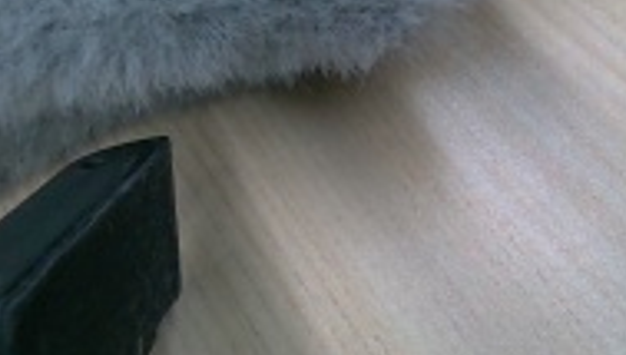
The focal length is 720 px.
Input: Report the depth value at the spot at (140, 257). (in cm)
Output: It's roughly 8.2 cm from the lens.
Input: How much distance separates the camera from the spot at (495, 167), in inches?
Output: Roughly 4.2 in from the viewpoint.
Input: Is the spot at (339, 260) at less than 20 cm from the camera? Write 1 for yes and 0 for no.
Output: 1
